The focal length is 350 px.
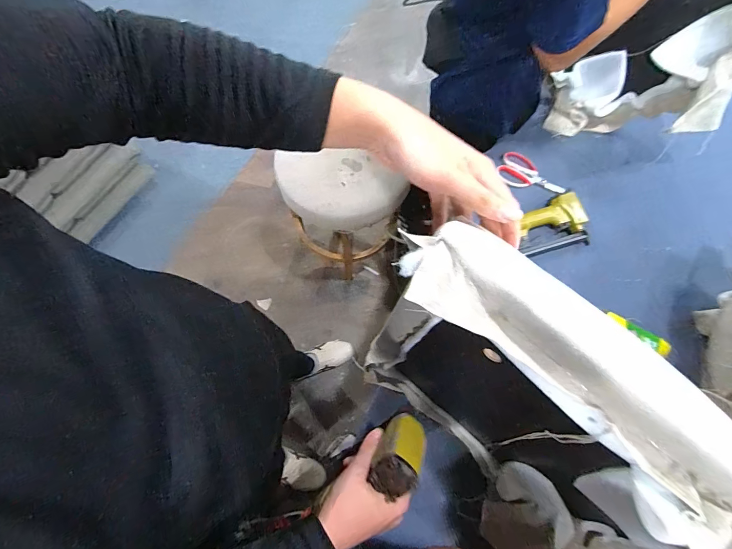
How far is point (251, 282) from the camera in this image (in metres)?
1.551

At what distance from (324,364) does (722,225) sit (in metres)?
1.271

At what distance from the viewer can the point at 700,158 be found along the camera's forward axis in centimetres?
85.8

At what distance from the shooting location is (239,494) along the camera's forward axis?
37.4 centimetres

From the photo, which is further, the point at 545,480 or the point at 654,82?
the point at 654,82

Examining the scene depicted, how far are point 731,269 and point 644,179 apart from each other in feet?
0.927

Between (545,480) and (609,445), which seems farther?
(545,480)

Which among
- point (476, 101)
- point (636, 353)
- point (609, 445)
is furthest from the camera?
point (476, 101)

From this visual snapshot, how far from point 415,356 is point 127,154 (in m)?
1.566

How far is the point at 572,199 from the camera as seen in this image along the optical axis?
0.811 metres

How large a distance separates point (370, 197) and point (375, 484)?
830 millimetres

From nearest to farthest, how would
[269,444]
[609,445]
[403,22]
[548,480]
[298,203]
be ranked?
[609,445], [269,444], [548,480], [298,203], [403,22]

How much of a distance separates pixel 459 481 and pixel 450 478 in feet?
0.051

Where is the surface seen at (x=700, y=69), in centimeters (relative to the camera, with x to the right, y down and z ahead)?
(71.0, -43.4, 73.8)

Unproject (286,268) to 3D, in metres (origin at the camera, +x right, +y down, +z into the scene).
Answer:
(-0.363, -0.027, 1.597)

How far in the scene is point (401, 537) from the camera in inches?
23.48

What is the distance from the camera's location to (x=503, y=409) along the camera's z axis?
571 millimetres

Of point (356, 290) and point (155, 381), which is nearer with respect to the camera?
point (155, 381)

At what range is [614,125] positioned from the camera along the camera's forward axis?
0.909 m

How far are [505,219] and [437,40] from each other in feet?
2.261

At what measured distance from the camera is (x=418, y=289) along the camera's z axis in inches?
12.59

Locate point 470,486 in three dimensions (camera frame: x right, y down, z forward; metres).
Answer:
(0.183, 0.371, 0.608)

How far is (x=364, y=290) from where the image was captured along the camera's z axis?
156.0 centimetres
